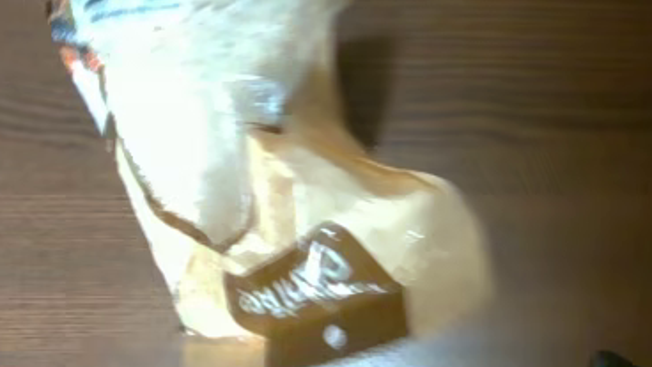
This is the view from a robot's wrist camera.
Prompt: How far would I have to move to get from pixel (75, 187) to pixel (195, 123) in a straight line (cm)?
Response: 7.2

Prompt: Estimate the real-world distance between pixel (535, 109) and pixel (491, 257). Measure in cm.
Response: 7.3

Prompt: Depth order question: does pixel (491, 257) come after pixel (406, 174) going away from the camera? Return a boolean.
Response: true

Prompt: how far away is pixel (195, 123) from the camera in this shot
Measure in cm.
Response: 21.9

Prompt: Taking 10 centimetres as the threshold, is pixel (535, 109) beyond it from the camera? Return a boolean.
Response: true

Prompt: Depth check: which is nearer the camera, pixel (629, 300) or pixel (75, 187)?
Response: pixel (75, 187)

